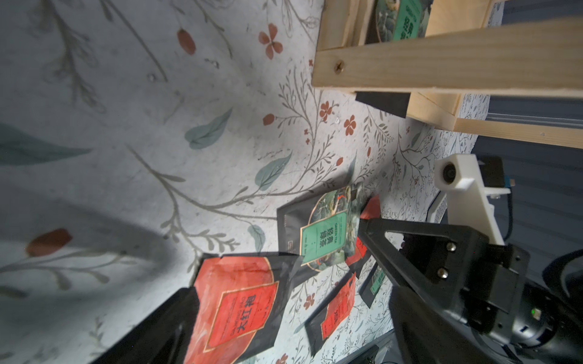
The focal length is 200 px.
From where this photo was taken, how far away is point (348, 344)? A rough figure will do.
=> about 35 cm
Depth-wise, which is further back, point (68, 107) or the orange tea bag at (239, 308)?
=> the orange tea bag at (239, 308)
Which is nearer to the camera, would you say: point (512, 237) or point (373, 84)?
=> point (373, 84)
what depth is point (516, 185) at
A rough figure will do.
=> about 61 cm
